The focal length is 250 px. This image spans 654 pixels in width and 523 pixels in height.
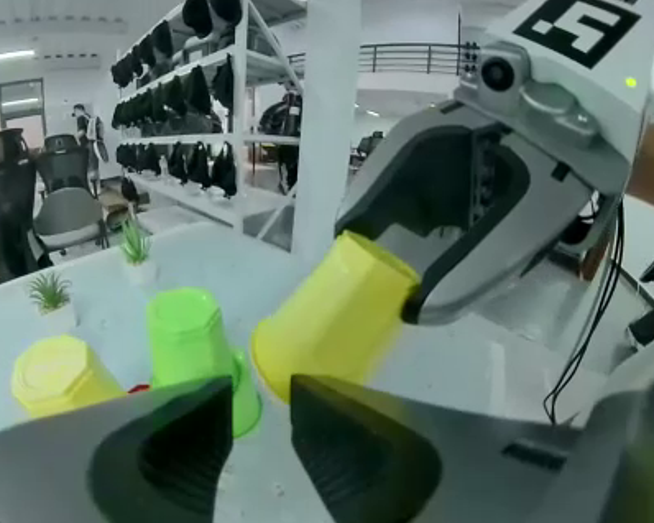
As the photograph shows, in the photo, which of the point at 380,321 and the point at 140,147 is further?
the point at 140,147

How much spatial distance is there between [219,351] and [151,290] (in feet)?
1.033

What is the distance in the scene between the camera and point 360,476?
6.8 cm

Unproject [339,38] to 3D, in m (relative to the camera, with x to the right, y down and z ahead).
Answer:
(0.136, -1.176, 1.078)

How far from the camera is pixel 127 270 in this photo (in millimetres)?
344

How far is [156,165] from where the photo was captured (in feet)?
5.071

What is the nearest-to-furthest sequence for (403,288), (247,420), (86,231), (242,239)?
(403,288), (247,420), (242,239), (86,231)

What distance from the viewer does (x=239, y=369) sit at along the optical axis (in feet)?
0.620

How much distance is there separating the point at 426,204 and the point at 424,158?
1.38 inches

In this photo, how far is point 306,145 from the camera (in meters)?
1.373

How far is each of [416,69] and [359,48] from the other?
19.570 feet

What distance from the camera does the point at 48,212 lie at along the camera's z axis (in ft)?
2.640

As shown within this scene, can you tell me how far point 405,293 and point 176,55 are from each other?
2117 mm

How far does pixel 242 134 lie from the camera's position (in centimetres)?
104.2

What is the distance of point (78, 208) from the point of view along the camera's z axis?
0.963 meters

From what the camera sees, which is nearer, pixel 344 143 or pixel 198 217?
pixel 344 143

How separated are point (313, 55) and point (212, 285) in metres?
1.390

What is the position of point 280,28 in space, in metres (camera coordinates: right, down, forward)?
(-0.753, -5.530, 4.511)

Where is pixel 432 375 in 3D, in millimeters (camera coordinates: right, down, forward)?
(149, 153, 326)

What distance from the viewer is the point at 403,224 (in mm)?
165

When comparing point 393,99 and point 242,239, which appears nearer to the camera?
point 242,239

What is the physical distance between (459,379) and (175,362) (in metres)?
0.358

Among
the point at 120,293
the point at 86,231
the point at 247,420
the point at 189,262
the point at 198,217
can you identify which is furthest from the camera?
the point at 198,217
